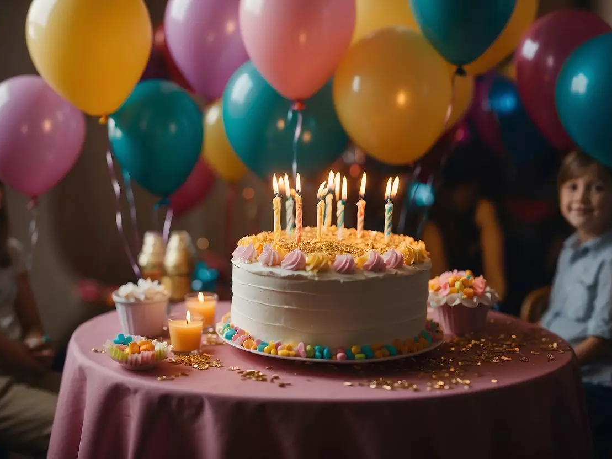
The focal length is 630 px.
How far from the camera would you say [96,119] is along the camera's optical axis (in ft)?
14.1

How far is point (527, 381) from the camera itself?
176 cm

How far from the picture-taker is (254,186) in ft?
16.2

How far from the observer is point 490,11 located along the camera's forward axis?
2151 millimetres

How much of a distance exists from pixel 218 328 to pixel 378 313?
579mm

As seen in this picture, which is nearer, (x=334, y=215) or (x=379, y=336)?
(x=379, y=336)

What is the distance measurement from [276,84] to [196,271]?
2022 millimetres

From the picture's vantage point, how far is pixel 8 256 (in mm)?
2710

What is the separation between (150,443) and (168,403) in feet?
0.39

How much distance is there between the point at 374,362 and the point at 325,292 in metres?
0.28

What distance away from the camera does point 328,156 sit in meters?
2.69

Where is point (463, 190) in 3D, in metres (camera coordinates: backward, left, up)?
(-4.07, -1.02, 0.25)

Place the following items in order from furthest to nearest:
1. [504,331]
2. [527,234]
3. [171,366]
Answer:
[527,234] > [504,331] > [171,366]

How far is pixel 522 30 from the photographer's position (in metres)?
2.85

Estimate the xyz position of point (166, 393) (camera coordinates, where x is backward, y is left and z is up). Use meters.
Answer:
(-1.64, 0.36, -0.43)

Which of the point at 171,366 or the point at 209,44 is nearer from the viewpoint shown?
the point at 171,366

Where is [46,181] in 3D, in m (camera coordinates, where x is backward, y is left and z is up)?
(-2.61, 1.08, 0.20)

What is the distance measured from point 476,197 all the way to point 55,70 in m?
2.72

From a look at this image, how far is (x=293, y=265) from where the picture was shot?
5.98 ft

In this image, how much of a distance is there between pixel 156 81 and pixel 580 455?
6.85 ft

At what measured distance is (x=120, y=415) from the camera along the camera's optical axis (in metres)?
1.74

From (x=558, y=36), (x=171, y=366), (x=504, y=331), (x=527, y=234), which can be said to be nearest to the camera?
(x=171, y=366)

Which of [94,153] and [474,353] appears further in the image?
[94,153]
